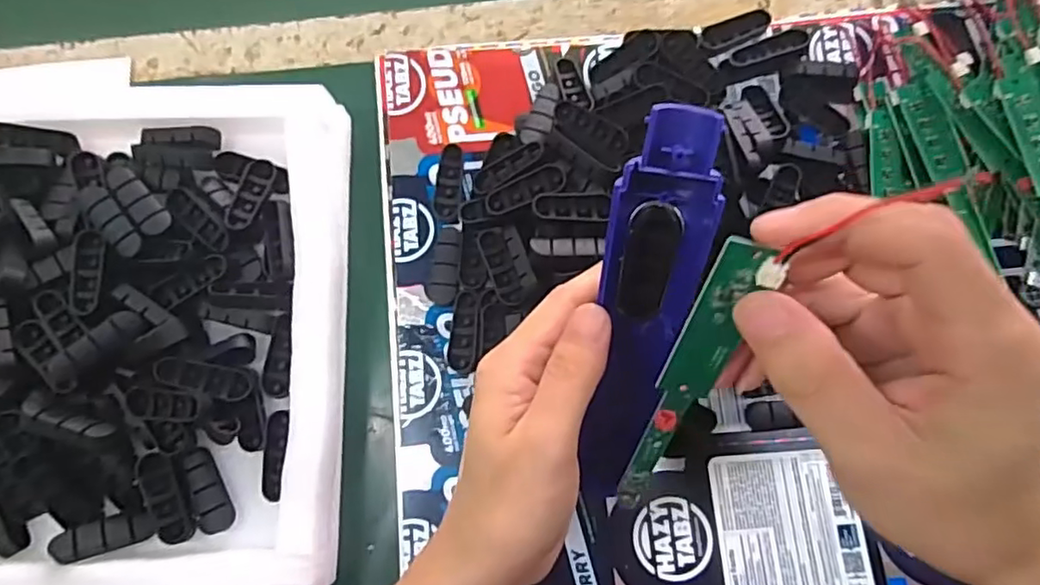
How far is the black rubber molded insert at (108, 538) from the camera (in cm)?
31.7
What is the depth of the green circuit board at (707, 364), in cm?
22.5
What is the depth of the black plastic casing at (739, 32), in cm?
39.3
